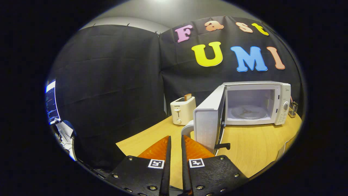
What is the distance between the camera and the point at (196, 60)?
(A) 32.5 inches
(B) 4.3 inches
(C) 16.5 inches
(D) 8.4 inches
A
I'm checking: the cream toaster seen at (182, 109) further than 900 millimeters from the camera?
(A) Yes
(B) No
B
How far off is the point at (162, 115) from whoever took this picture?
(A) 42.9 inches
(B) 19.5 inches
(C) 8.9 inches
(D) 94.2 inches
A
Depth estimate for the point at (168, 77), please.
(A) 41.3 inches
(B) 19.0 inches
A
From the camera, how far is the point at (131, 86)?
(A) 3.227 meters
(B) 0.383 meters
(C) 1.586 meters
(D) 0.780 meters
D
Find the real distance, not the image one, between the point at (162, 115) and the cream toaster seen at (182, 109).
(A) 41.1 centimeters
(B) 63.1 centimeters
B
